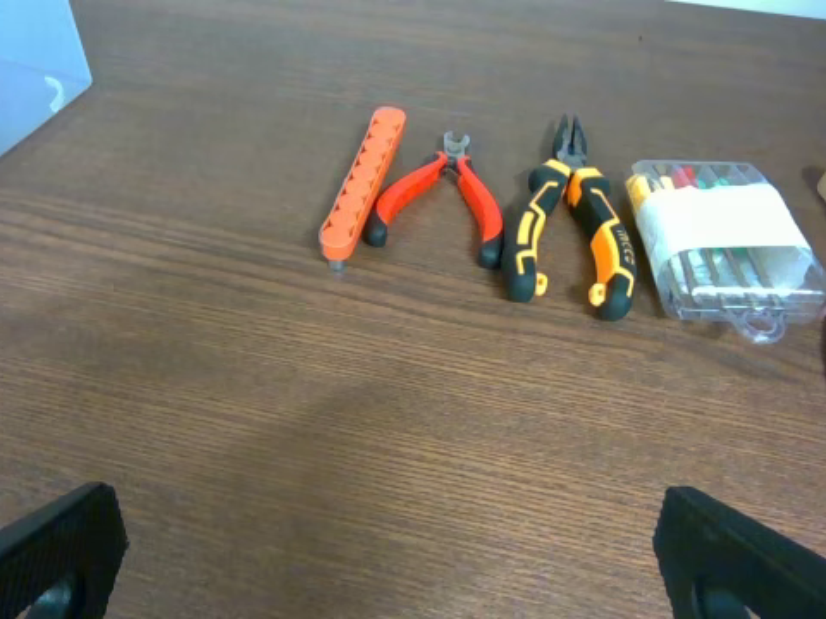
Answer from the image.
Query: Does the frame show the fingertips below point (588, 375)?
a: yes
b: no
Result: a
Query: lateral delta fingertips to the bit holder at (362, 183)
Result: Left 13 mm.
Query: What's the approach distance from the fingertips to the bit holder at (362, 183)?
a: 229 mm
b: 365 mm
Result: a
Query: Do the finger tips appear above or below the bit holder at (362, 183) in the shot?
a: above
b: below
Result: b
